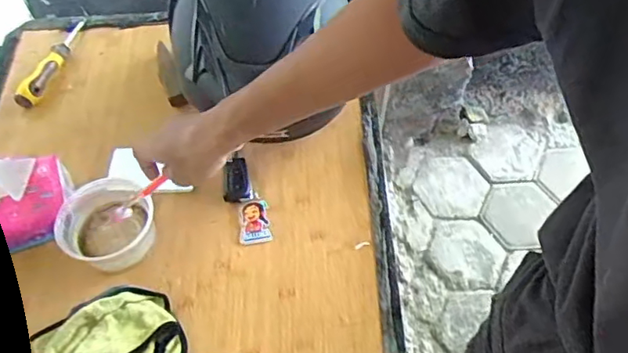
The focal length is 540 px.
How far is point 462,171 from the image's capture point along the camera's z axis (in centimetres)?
157.0

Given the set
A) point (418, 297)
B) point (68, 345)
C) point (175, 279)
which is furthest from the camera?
point (418, 297)

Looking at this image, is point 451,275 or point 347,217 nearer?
point 347,217

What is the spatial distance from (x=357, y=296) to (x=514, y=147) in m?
1.118

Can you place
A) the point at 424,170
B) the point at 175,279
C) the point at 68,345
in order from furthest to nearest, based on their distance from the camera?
the point at 424,170 → the point at 175,279 → the point at 68,345

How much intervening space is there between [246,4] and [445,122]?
3.697 ft

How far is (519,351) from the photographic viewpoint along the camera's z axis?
1.446 feet

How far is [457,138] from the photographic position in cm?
161.0

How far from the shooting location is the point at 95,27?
904 mm

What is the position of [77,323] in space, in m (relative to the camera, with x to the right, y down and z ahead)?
(-0.264, 0.164, 0.611)

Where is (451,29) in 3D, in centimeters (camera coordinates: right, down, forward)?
(8.9, -9.5, 34.8)

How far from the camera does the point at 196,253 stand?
0.701 metres

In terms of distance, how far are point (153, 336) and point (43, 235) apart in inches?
8.35

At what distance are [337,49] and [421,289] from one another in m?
1.032

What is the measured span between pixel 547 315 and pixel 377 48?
0.261m

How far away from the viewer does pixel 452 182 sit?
5.112ft

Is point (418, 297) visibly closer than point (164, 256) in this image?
No

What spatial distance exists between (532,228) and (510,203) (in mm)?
98

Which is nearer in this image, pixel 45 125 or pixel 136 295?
pixel 136 295

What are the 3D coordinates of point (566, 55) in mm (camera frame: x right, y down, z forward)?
(138, -66, 295)

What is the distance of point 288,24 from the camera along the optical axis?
58.4 cm

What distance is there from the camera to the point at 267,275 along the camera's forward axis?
0.677m

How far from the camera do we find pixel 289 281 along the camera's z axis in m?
0.669
